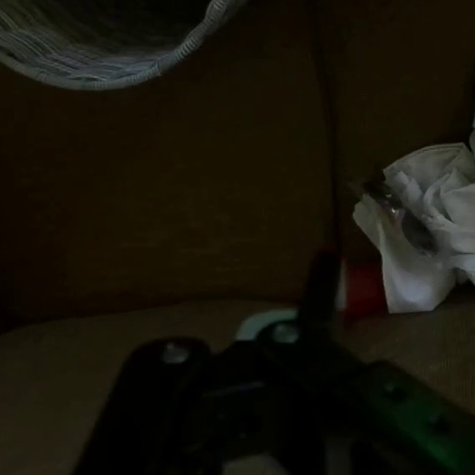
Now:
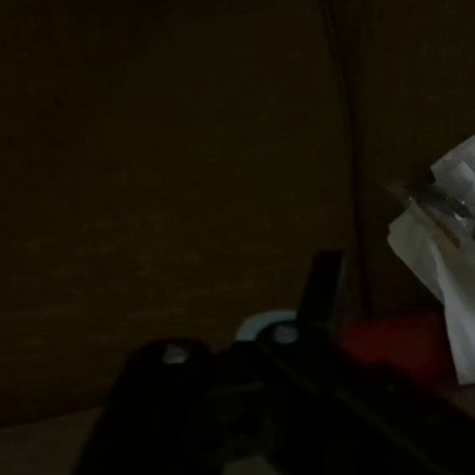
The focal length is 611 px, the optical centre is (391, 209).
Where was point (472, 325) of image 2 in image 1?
[398, 277]
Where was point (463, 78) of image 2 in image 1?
[407, 115]
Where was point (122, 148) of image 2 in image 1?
[180, 144]
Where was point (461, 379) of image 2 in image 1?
[390, 310]
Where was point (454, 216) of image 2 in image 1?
[391, 209]
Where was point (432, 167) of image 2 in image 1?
[384, 170]
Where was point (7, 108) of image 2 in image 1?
[105, 112]
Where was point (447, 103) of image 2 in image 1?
[396, 130]
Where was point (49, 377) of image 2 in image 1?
[128, 286]
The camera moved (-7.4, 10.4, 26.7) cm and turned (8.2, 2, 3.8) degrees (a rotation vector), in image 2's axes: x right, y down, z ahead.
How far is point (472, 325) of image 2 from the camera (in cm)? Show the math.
In image 1: (398, 277)
Lens distortion: small
Without the rotation = (398, 277) rotated by (-8.2, -2, -3.8) degrees = (384, 368)
Parallax in x = 384 - 472 = -88 px
Pixels from centre = 384 - 391 = -7 px
Depth = (focal length * move right - pixels from centre * move ahead) / parallax = (611 * (-7.4) - (-7) * 26.7) / (-88) = (-4521.4 - (-186.9)) / (-88) = -4334.5 / (-88) = 49.3 cm
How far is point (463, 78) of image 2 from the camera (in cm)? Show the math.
In image 1: (407, 115)
Lens distortion: small
Without the rotation = (407, 115) rotated by (-8.2, -2, -3.8) degrees = (382, 203)
Parallax in y = 203 - 78 = 125 px
Pixels from centre = 203 - 209 = -6 px
Depth = (focal length * move down - pixels from centre * move ahead) / parallax = (611 * 10.4 - (-6) * 26.7) / 125 = (6354.4 - (-160.2)) / 125 = 6514.6 / 125 = 52.1 cm
